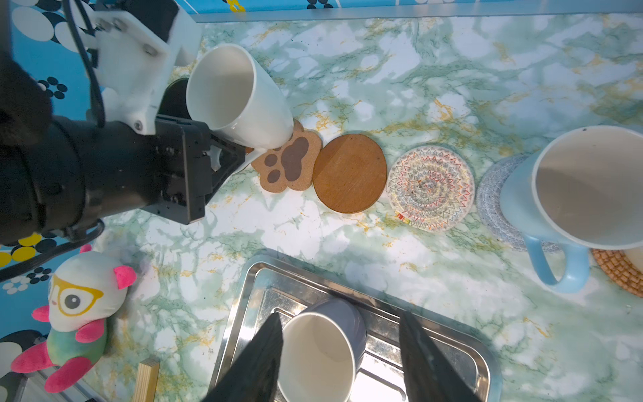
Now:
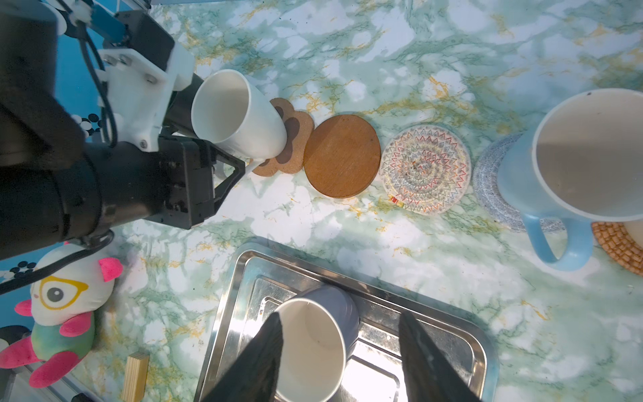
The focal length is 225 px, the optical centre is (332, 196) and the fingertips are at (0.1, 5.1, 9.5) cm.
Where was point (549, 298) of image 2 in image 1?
[550, 315]
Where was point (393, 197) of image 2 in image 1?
[399, 214]
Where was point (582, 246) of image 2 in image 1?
[579, 270]
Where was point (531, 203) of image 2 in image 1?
[532, 225]
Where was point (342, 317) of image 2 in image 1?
[350, 330]
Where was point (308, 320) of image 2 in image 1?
[316, 332]
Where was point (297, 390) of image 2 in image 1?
[305, 399]
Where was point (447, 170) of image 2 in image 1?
[452, 190]
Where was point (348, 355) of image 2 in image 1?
[357, 368]
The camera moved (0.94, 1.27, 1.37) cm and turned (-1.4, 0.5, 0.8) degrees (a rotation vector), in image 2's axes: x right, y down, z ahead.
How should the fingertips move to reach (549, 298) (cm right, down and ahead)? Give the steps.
Match in image 1: (550, 315)
Lens distortion: small
Without the rotation = (550, 315) rotated by (1.4, -0.5, -0.8) degrees = (545, 304)
Shift in y = 304 − 298 = 6 px, too small to triangulate
Depth by eye ≈ 23.3 cm
Right of the camera ≈ 22.4 cm
Down from the camera ≈ 9.9 cm
From the fingertips = (right, down, depth) − fingertips = (22.4, 9.9, 23.3) − (0.1, 5.1, 9.5) = (22.3, 4.8, 13.8) cm
Would closing now pinch that exact spot? no
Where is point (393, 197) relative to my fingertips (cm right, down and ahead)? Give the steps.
Match in image 1: (399, 214)
Lens distortion: small, but non-square pixels can throw off triangulation
Depth by eye ≈ 28.5 cm
Right of the camera = (x − centre x) × depth / focal length = (393 − 332) × 28.5 / 225 = 7.7 cm
Down from the camera = (y − centre y) × depth / focal length = (197 − 196) × 28.5 / 225 = 0.1 cm
From the fingertips = (right, down, depth) − fingertips = (7.7, 0.1, 28.5) − (0.1, 5.1, 9.5) = (7.6, -5.0, 19.0) cm
Would closing now pinch that exact spot? no
